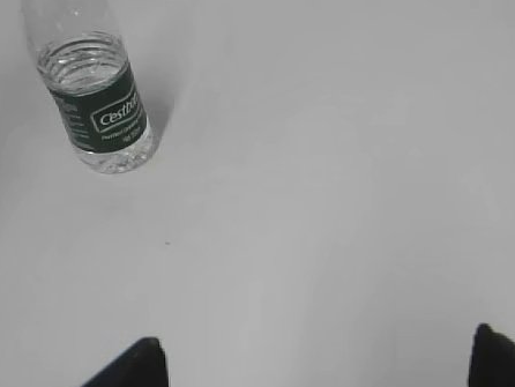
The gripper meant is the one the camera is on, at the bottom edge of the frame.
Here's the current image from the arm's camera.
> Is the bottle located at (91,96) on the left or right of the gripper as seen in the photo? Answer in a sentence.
To grasp the bottle located at (91,96), the jaws have to slide left.
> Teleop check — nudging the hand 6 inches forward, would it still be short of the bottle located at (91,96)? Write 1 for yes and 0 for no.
1
